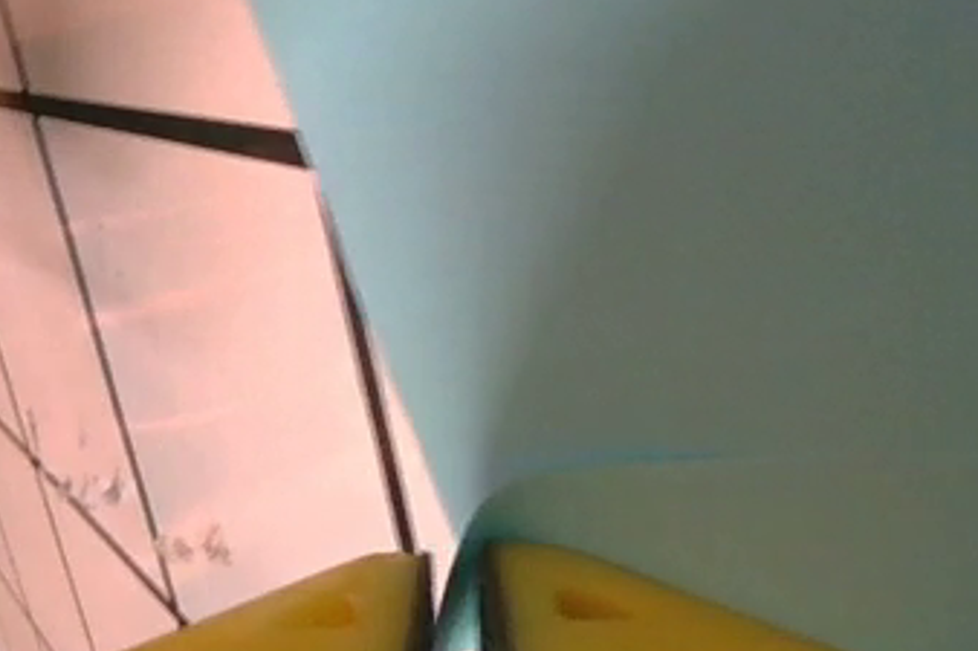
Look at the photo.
Operator: What's the lateral misalignment of the paper at (814, 1) relative to the jaws, in cm? Format: JSON Positive means right.
Robot: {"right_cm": 1.7}
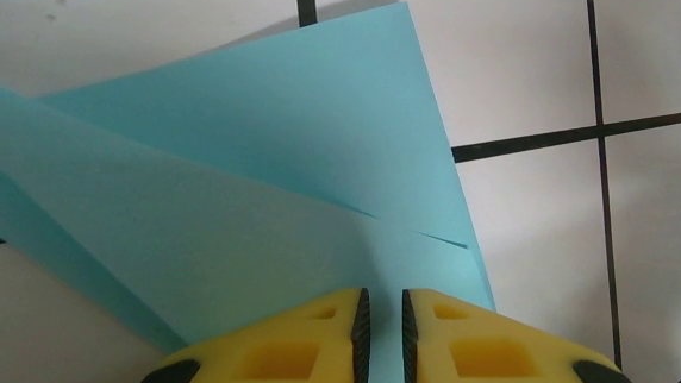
Operator: What's the lateral misalignment of the paper plane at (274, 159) relative to the jaws, in cm? Format: JSON Count right as positive.
Robot: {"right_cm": -2.1}
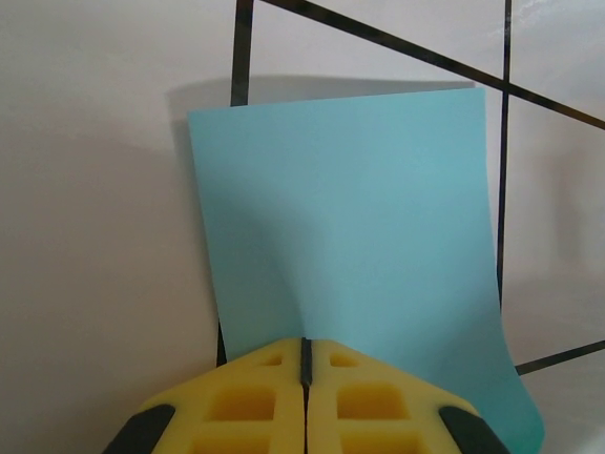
Operator: What's the lateral misalignment of the turquoise-blue paper plane at (345, 217) relative to the jaws, in cm? Format: JSON Count right as positive.
Robot: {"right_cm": 1.0}
